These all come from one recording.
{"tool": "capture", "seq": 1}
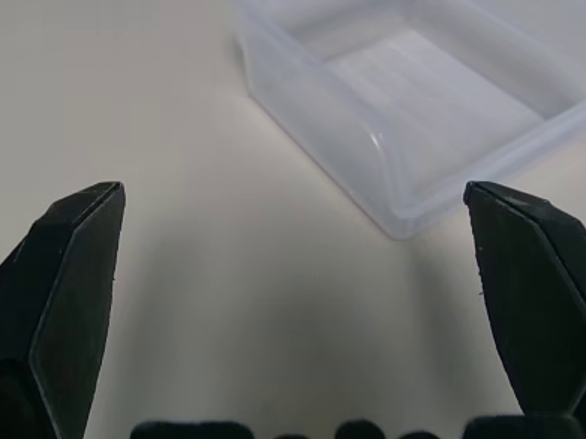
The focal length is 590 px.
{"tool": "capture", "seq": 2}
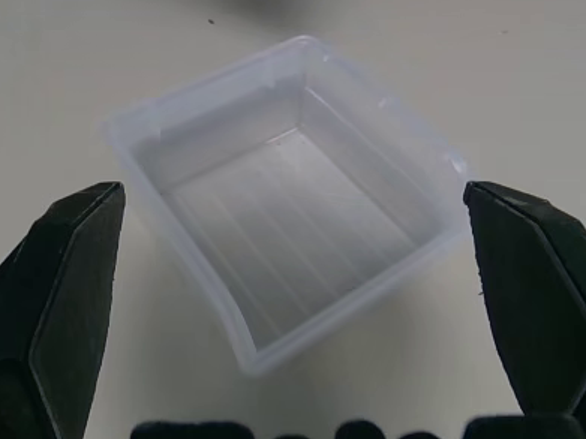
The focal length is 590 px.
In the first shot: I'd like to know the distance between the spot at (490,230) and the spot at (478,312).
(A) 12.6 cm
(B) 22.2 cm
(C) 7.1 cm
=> C
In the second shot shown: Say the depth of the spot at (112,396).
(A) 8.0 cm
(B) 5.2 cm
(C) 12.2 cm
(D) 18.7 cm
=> D
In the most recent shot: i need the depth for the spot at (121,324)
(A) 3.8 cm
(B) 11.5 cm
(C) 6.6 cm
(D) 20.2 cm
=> D
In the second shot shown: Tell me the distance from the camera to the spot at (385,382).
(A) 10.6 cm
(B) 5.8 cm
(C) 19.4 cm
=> C
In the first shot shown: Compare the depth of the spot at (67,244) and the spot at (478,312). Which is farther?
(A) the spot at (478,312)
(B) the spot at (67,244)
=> A
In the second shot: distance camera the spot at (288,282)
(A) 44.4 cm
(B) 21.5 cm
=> B
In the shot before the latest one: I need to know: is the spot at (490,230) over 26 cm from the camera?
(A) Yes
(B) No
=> B
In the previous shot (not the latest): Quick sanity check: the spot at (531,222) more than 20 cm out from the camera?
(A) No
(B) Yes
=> A
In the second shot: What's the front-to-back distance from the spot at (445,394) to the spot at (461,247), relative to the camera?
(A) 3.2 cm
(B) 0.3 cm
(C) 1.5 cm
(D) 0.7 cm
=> A
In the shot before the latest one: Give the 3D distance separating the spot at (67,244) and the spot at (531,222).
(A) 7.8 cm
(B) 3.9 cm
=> A
